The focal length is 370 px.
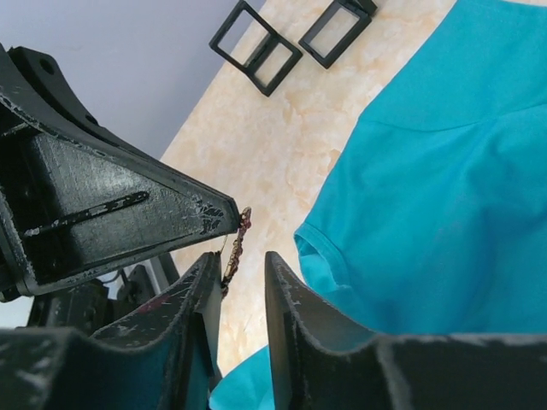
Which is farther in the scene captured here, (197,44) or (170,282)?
(197,44)

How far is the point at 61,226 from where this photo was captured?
0.458 feet

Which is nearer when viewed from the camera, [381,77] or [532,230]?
[532,230]

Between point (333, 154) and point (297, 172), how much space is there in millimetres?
47

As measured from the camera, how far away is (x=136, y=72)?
0.59 metres

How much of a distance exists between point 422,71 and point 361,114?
6.3 cm

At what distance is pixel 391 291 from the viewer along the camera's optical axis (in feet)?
0.86

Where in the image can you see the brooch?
(234, 248)

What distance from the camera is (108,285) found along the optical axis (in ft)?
1.82

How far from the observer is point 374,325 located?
24.8 centimetres

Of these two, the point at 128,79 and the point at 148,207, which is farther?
the point at 128,79

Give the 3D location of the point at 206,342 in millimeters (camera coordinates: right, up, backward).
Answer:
(-17, -35, -94)

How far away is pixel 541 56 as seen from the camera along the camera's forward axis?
27.4 cm

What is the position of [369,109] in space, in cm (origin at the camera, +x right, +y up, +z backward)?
(9.1, 9.0, -35.7)

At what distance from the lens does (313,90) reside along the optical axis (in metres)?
0.43

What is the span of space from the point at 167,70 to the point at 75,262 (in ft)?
1.77

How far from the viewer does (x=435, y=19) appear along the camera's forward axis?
0.35 metres

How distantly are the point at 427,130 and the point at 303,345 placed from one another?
29.3cm
